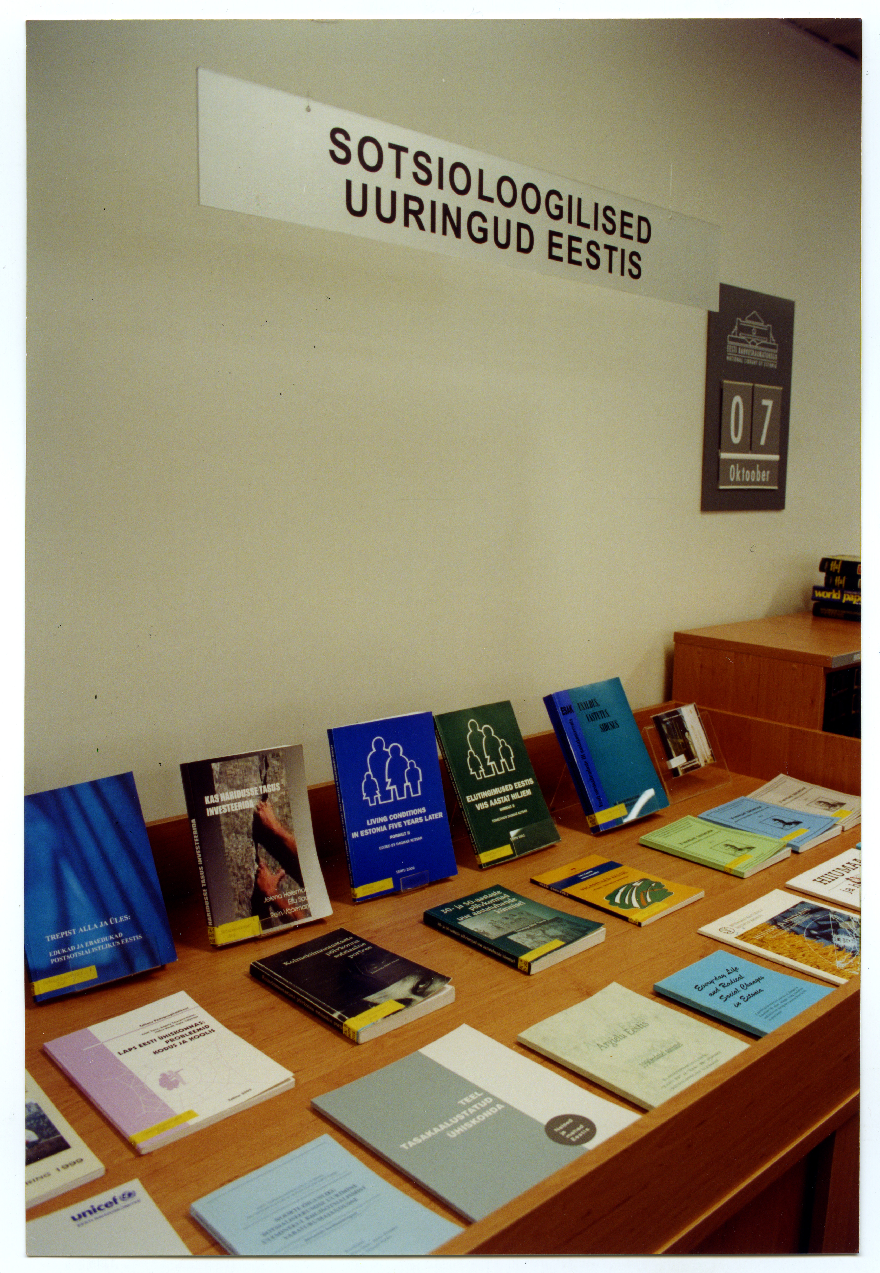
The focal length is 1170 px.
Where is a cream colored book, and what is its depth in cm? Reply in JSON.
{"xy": [633, 1045], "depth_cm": 125.4}
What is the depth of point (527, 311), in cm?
199.4
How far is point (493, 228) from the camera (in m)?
1.482
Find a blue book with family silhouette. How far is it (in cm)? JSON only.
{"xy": [391, 805], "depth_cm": 165.4}
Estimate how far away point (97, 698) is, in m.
1.527
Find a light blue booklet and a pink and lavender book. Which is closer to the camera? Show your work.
Light blue booklet: at (320, 1211), depth ≈ 104.2 cm
Pink and lavender book: at (166, 1070), depth ≈ 121.6 cm
Depths: 104.2 < 121.6
Closer to the camera: light blue booklet
